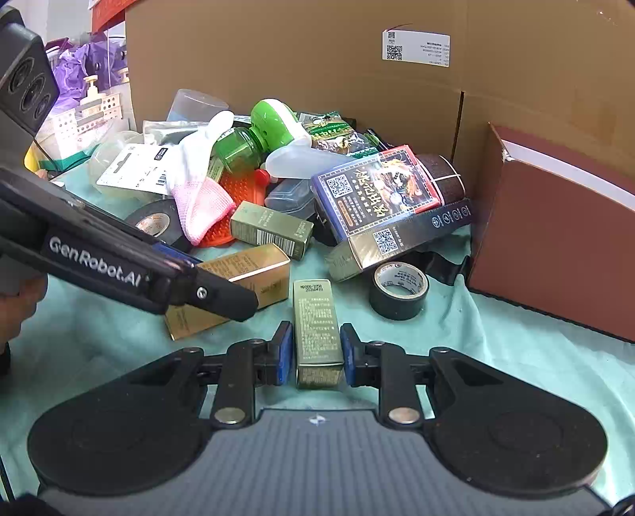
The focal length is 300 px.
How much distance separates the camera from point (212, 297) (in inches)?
4.68

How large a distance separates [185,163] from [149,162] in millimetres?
62

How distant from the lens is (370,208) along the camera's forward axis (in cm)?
21.6

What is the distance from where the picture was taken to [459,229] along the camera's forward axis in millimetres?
269

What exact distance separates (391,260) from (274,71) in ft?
1.055

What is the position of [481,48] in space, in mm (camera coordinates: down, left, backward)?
(-236, -179, -226)

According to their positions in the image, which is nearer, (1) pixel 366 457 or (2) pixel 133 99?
(1) pixel 366 457

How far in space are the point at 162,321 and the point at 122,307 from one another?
0.123ft

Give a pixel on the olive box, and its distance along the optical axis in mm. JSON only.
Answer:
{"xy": [318, 330], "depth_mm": 135}

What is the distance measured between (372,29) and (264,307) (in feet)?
1.079

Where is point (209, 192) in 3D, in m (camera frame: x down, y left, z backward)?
(-0.057, 0.090, -0.225)

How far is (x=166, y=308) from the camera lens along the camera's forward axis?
0.094 meters

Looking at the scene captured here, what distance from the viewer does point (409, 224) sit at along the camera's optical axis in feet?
0.672

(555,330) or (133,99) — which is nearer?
(555,330)

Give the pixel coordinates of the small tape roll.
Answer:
(399,288)

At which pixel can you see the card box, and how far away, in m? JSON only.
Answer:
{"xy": [377, 195], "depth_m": 0.219}

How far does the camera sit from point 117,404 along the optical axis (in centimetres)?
5.1

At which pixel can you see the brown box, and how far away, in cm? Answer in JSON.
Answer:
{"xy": [556, 246], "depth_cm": 15.4}

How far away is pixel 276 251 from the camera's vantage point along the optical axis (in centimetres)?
18.1

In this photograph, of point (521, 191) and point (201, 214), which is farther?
point (201, 214)

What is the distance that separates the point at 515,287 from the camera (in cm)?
18.9
